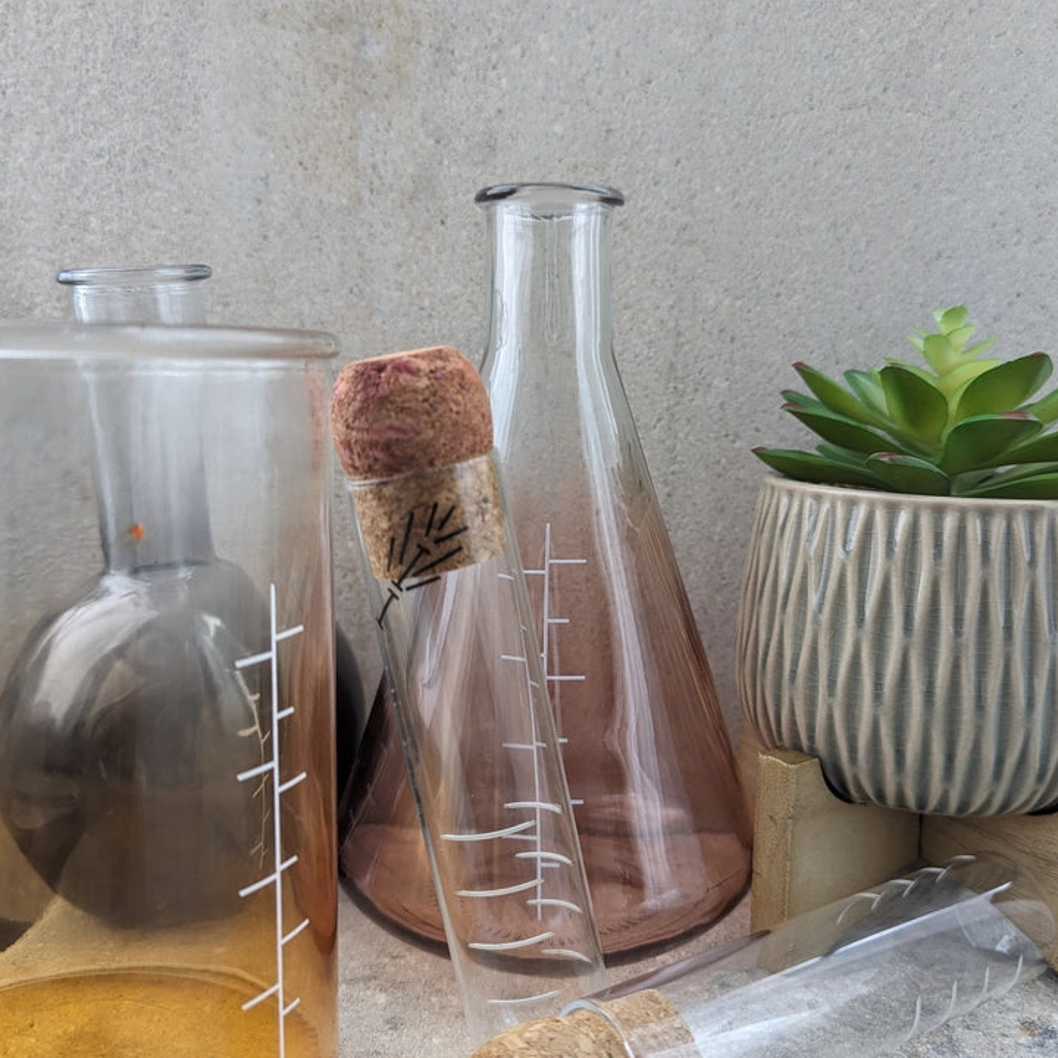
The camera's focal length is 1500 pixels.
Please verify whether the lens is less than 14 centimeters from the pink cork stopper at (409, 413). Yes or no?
No.
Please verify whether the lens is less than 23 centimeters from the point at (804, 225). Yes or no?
No.
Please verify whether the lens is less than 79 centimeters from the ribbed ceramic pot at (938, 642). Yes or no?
Yes.
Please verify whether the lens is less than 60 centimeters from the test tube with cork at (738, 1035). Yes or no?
Yes.
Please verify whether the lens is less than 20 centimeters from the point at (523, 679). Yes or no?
No.
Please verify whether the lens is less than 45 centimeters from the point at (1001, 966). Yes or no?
Yes.
